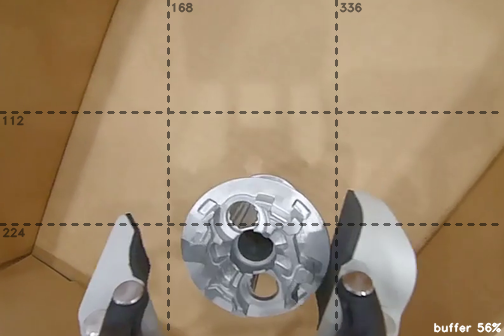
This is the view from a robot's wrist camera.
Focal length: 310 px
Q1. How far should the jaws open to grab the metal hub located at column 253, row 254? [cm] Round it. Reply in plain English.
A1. The estimated width of the metal hub located at column 253, row 254 is 5 cm.

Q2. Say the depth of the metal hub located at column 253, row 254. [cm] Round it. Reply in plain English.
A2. The distance from the camera to the metal hub located at column 253, row 254 is 12 cm.

